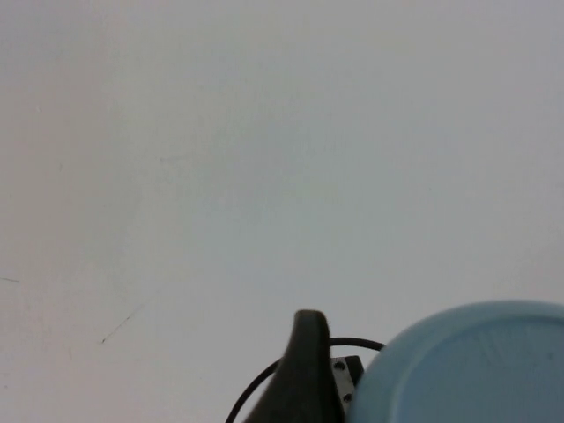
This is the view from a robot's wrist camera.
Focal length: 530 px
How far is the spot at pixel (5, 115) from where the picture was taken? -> about 53.0cm
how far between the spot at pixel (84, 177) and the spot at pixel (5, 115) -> about 9.9cm
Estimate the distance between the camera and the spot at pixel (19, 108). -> about 52.7cm
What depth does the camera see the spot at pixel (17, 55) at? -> about 52.4cm
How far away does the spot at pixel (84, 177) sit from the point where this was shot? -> about 52.4cm
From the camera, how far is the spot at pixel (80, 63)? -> about 51.5cm
